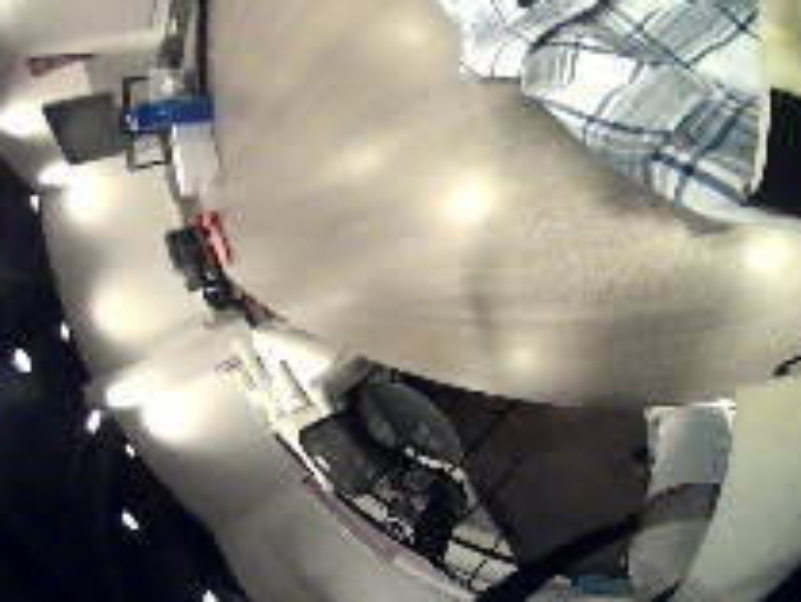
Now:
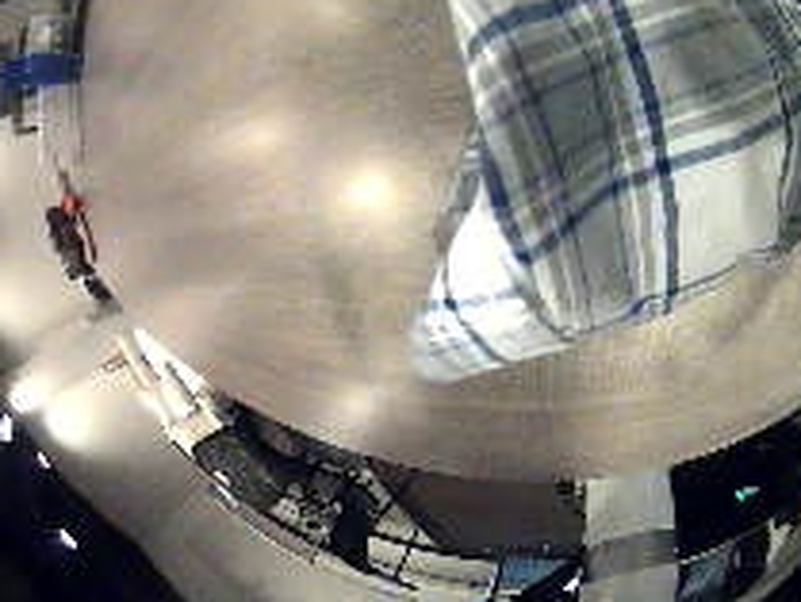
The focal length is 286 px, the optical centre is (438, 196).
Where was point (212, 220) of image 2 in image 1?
[366, 201]
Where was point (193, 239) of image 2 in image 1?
[348, 219]
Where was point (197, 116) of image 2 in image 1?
[353, 134]
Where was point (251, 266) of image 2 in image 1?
[395, 228]
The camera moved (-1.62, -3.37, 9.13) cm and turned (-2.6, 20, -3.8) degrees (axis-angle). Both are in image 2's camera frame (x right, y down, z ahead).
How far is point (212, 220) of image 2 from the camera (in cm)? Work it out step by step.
Same point in image 1: (366, 201)
Lens distortion: too large to triangulate
Depth by eye ≈ 17.8 cm
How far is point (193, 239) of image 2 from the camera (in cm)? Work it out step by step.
Same point in image 1: (348, 219)
Lens distortion: too large to triangulate
Depth by eye ≈ 19.5 cm
